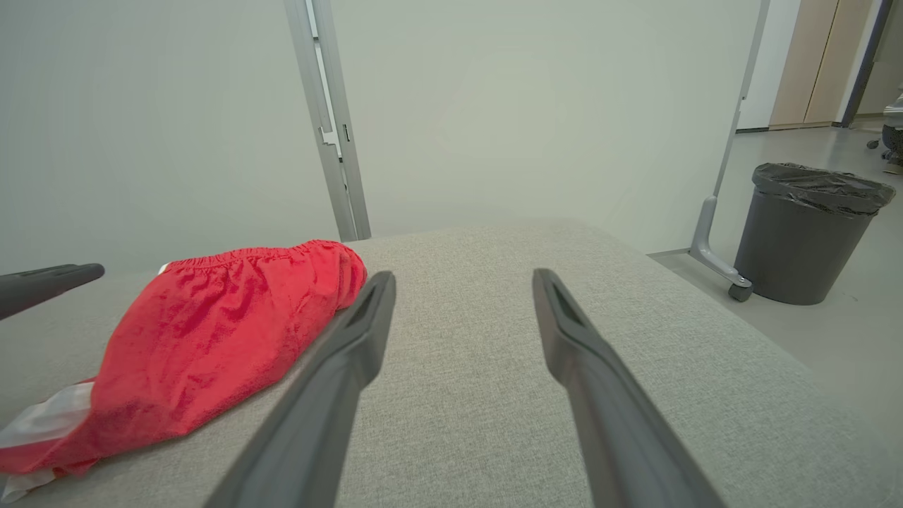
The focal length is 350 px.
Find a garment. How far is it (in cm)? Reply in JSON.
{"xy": [211, 345], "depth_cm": 26.9}
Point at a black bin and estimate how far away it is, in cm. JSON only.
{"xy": [810, 233], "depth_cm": 79.4}
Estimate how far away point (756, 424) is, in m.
0.228
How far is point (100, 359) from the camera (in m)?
0.301
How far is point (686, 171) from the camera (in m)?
0.940
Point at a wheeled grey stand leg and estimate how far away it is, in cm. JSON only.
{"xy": [715, 262], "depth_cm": 100.2}
